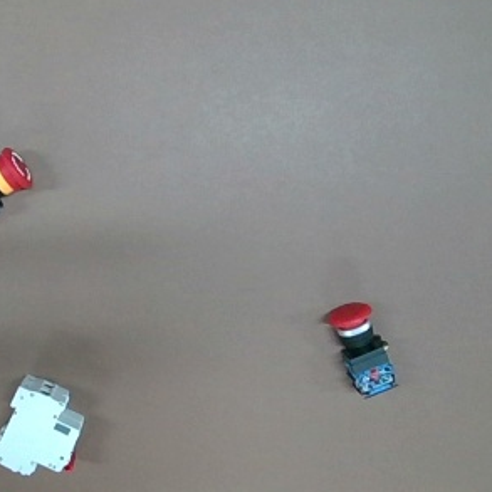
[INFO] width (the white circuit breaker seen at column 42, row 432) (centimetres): 6.0
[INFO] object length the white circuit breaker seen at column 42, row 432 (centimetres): 8.5
